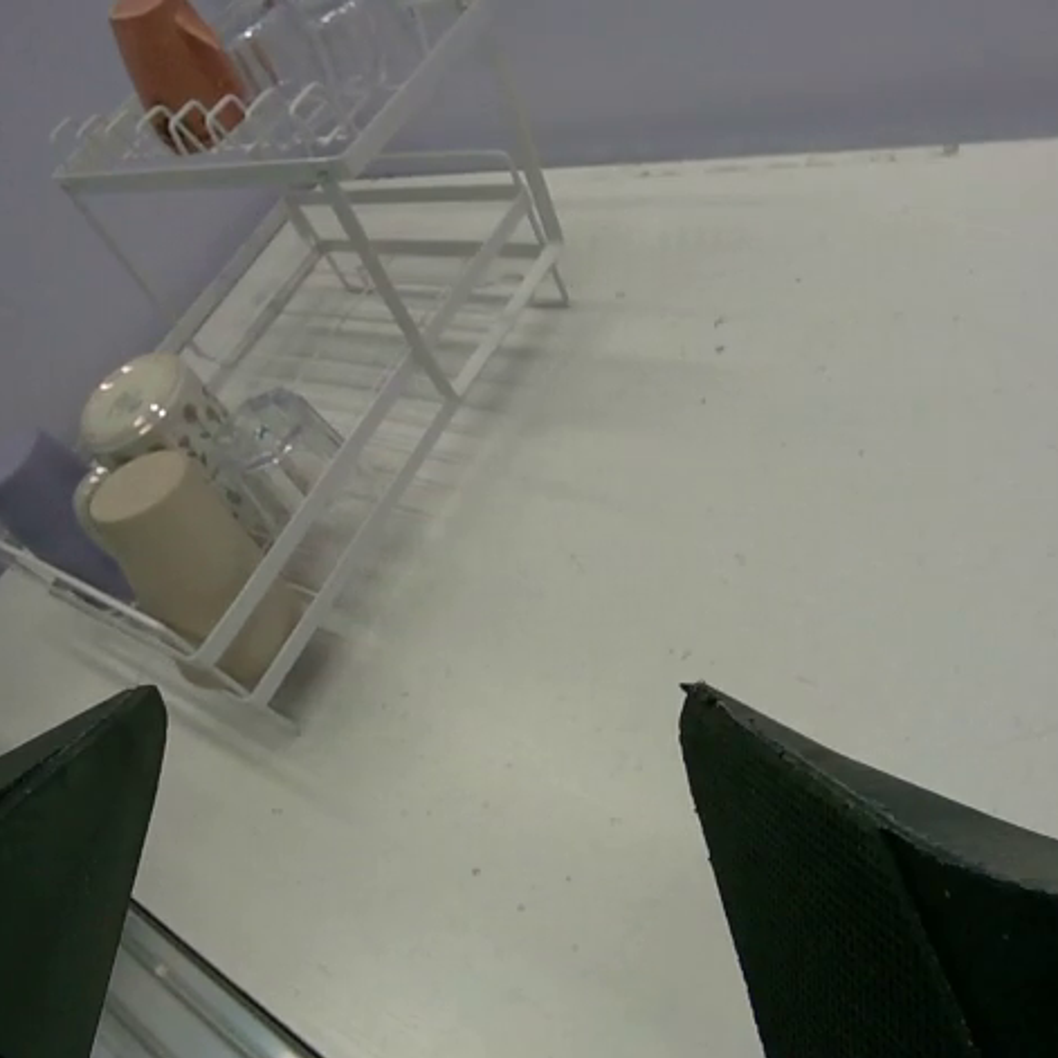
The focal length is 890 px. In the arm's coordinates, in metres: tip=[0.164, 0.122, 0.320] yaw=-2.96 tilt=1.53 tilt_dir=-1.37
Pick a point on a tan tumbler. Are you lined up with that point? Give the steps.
Tan tumbler: pixel (189, 546)
Going straight down, the gripper lands at: (755, 992)
Error right in the picture ≈ -0.226 m
Error up in the picture ≈ 0.218 m
Picture right, in the arm's axes = (cos(yaw), sin(yaw)) = (cos(-2.96), sin(-2.96)) = (-0.984, -0.181)
Picture up, in the arm's axes = (-sin(yaw), cos(yaw)) = (0.181, -0.984)
Move = error right * picture right + error up * picture up = -0.226 * (-0.984, -0.181) + 0.218 * (0.181, -0.984) = (0.262, -0.174) m
Target = tip + move = (0.164, 0.122) + (0.262, -0.174) = (0.426, -0.052) m
Distance to move = sqrt(0.262^2 + (-0.174)^2) = 0.315 m
Lined up (within 0.02 m)? 0.315 >= 0.02, so no
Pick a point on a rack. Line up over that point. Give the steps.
Rack: pixel (432, 338)
Going straight down, the gripper lands at: (755, 992)
Error right in the picture ≈ -0.100 m
Error up in the picture ≈ 0.370 m
Picture right, in the arm's axes = (cos(yaw), sin(yaw)) = (cos(-2.96), sin(-2.96)) = (-0.984, -0.181)
Picture up, in the arm's axes = (-sin(yaw), cos(yaw)) = (0.181, -0.984)
Move = error right * picture right + error up * picture up = -0.100 * (-0.984, -0.181) + 0.370 * (0.181, -0.984) = (0.165, -0.346) m
Target = tip + move = (0.164, 0.122) + (0.165, -0.346) = (0.329, -0.224) m
Distance to move = sqrt(0.165^2 + (-0.346)^2) = 0.383 m
Already lined up (within 0.02 m)? 0.383 >= 0.02, so no
